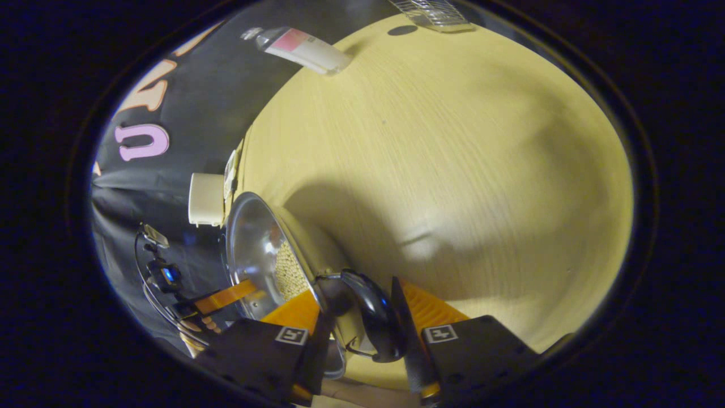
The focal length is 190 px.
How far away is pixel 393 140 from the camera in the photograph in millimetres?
154

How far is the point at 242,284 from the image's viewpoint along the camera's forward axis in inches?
9.09

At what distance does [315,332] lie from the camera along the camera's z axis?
6.8 cm

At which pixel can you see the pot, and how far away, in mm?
[249, 243], 236 mm

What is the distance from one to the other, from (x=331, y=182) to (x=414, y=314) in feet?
0.548

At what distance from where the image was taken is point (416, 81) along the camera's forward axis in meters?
0.136

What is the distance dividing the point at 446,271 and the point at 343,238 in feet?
0.356

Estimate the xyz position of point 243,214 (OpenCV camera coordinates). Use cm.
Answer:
(-16.0, 0.9, 20.4)

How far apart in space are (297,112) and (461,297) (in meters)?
0.369

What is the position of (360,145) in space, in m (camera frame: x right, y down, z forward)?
(-0.003, -0.073, 0.177)

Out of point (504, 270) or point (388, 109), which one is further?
point (388, 109)

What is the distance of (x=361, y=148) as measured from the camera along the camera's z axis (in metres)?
0.176

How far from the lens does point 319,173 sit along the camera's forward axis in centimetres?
21.3

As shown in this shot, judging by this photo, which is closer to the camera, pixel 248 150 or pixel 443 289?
pixel 443 289

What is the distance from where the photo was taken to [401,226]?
14.8 centimetres

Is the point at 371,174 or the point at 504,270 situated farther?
the point at 371,174

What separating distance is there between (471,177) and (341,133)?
0.151 metres

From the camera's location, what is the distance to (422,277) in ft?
0.440
